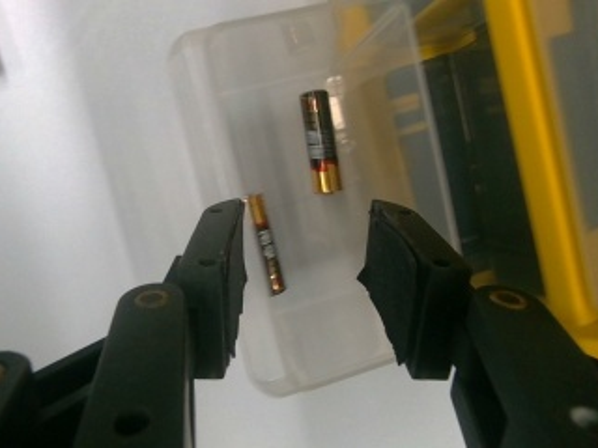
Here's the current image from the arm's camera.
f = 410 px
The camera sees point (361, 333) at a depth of 25.1 cm.
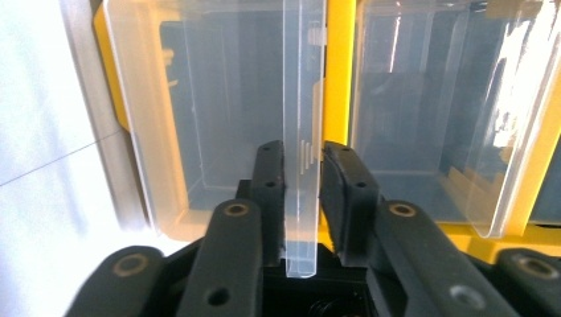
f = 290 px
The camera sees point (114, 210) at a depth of 15.2 cm.
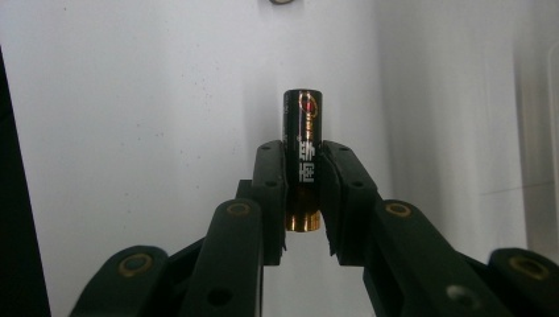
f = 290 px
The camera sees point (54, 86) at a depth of 12.6 cm.
